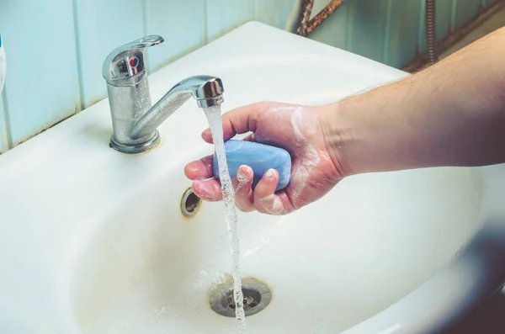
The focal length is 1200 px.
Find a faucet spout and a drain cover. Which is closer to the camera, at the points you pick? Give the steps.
Faucet spout: pixel (177, 99), depth ≈ 116.8 cm
Drain cover: pixel (250, 294), depth ≈ 129.8 cm
Depths: 116.8 < 129.8
Answer: faucet spout
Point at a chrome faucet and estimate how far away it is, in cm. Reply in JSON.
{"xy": [139, 97], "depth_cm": 122.7}
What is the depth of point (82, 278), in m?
1.141
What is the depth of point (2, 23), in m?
1.177
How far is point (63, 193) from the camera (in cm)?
119.5
